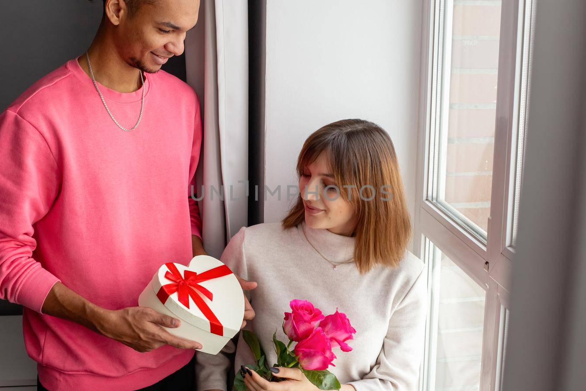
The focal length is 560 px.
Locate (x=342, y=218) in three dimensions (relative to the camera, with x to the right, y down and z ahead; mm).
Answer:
(110, 50, 1254)

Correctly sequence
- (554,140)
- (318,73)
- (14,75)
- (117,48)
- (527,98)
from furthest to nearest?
(14,75), (318,73), (117,48), (527,98), (554,140)

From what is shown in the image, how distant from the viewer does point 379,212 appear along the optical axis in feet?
4.12

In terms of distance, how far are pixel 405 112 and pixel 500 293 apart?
62 centimetres

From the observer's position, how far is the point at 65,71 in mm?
1210

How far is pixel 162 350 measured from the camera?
1.32 m

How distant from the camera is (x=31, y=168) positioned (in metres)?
1.12

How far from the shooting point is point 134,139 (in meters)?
1.26

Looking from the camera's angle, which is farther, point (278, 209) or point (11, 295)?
point (278, 209)

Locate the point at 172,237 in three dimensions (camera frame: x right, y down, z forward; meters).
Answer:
(-0.29, 0.10, 1.35)

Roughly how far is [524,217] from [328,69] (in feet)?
3.47

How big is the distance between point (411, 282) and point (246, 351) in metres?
0.43

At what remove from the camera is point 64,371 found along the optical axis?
124cm

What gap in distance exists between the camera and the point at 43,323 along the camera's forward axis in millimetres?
1259

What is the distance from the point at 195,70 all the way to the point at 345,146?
0.51m

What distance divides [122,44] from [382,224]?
0.69m

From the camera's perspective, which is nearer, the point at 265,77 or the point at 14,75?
the point at 265,77

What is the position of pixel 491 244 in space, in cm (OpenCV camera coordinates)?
(39, 10, 111)

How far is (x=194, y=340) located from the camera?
116 cm

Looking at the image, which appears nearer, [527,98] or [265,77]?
[527,98]

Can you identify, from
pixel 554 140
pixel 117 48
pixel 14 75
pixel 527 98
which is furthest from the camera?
pixel 14 75

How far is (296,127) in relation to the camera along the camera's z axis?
145cm

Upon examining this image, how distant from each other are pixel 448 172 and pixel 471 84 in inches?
9.9
